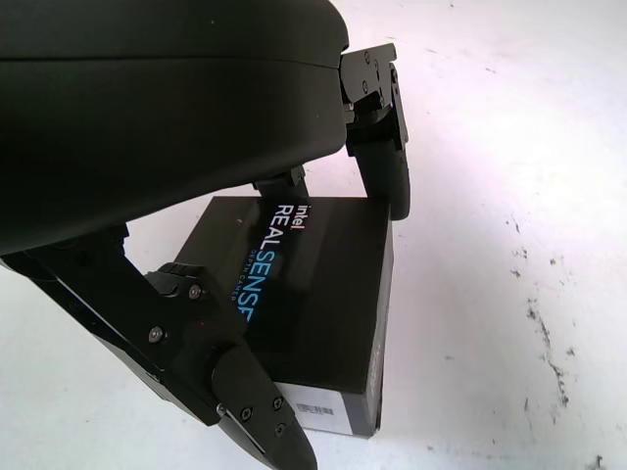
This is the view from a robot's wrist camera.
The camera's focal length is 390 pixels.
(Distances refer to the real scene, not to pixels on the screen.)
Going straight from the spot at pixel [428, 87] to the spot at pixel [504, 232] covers 6.5 inches.
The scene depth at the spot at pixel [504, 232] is 10.4 inches.
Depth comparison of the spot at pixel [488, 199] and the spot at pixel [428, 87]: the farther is the spot at pixel [428, 87].
